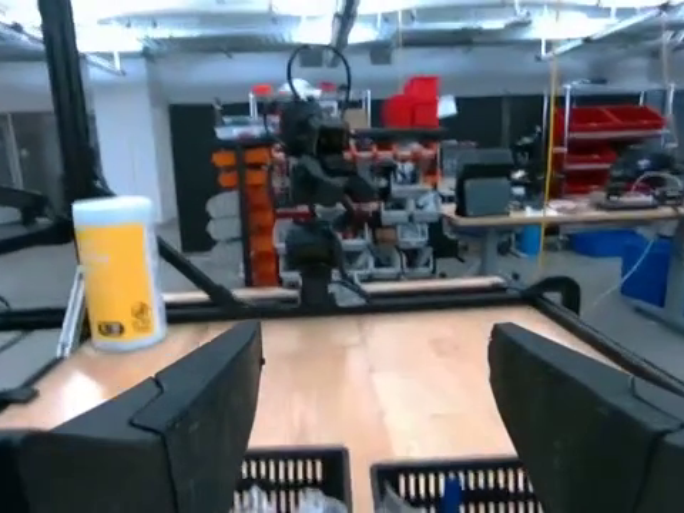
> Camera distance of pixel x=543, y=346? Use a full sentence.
Pixel x=543, y=346 has a depth from the camera of 0.09 m.
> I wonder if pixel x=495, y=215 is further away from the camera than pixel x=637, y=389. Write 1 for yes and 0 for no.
1
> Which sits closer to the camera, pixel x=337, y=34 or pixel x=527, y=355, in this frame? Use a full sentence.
Weighing pixel x=337, y=34 against pixel x=527, y=355 for camera distance, the nearer is pixel x=527, y=355.
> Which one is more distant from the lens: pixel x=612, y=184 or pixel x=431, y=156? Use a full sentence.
In this photo, of pixel x=612, y=184 and pixel x=431, y=156, the more distant one is pixel x=612, y=184.
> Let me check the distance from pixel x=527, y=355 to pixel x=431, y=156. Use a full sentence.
The segment joining pixel x=527, y=355 and pixel x=431, y=156 has a length of 2.29 m.
